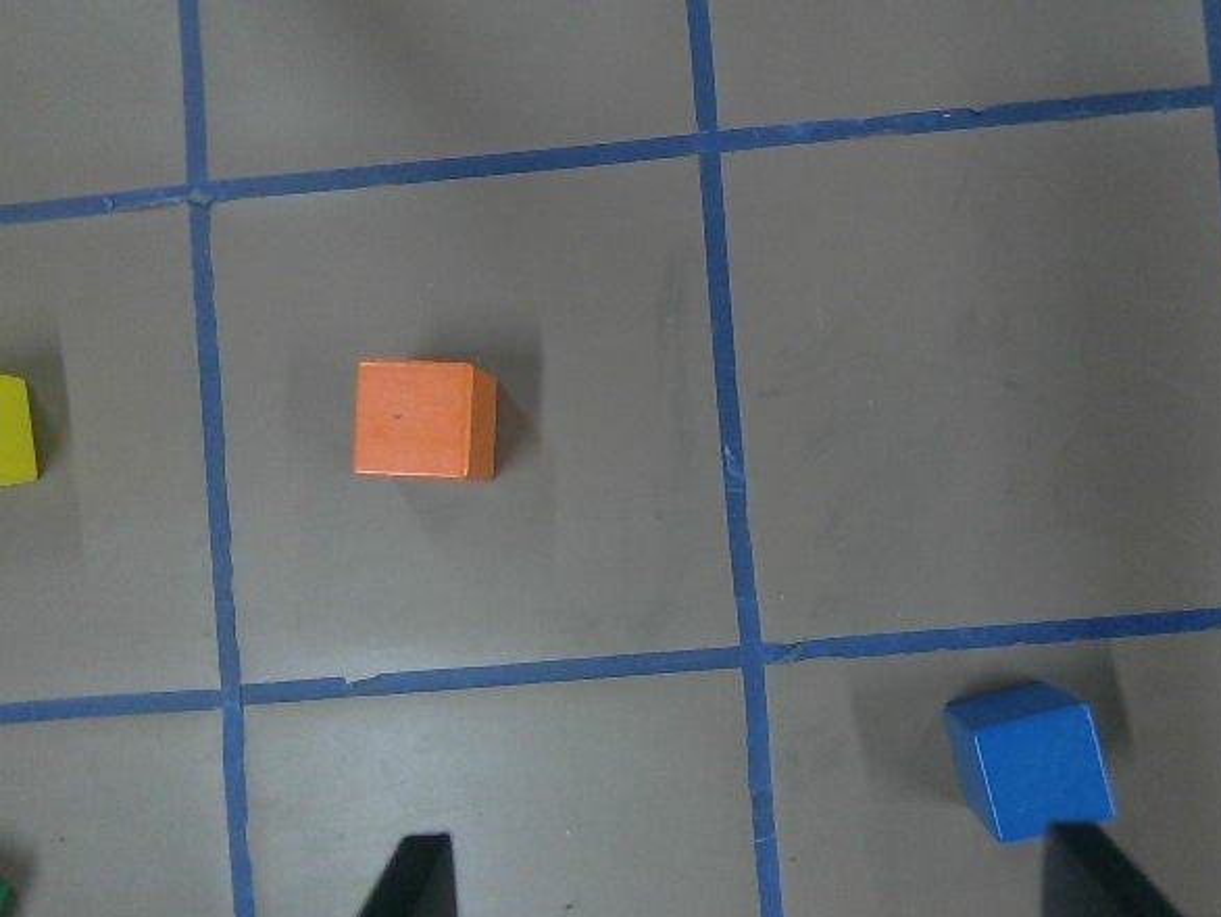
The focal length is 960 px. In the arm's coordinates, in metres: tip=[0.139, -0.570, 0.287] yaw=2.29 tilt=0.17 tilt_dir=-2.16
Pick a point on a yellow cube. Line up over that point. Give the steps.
Yellow cube: at (15, 415)
Going straight down, the gripper lands at: (728, 669)
Error right in the image ≈ -0.327 m
Error up in the image ≈ 0.123 m
Image right, in the arm's axes = (cos(yaw), sin(yaw)) = (cos(2.29), sin(2.29)) = (-0.659, 0.752)
Image up, in the arm's axes = (-sin(yaw), cos(yaw)) = (-0.752, -0.659)
Move = error right * image right + error up * image up = -0.327 * (-0.659, 0.752) + 0.123 * (-0.752, -0.659) = (0.123, -0.327) m
Goal = tip + move = (0.139, -0.570) + (0.123, -0.327) = (0.262, -0.897) m
Distance to move = sqrt(0.123^2 + (-0.327)^2) = 0.349 m
Already lined up (within 0.02 m)? 0.349 >= 0.02, so no
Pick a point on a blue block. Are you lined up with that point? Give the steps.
Blue block: at (1026, 740)
Going straight down, the gripper lands at: (728, 669)
Error right in the image ≈ 0.121 m
Error up in the image ≈ -0.026 m
Image right, in the arm's axes = (cos(yaw), sin(yaw)) = (cos(2.29), sin(2.29)) = (-0.659, 0.752)
Image up, in the arm's axes = (-sin(yaw), cos(yaw)) = (-0.752, -0.659)
Move = error right * image right + error up * image up = 0.121 * (-0.659, 0.752) + (-0.026) * (-0.752, -0.659) = (-0.060, 0.108) m
Goal = tip + move = (0.139, -0.570) + (-0.060, 0.108) = (0.079, -0.462) m
Distance to move = sqrt((-0.060)^2 + 0.108^2) = 0.124 m
Lined up (within 0.02 m)? 0.124 >= 0.02, so no
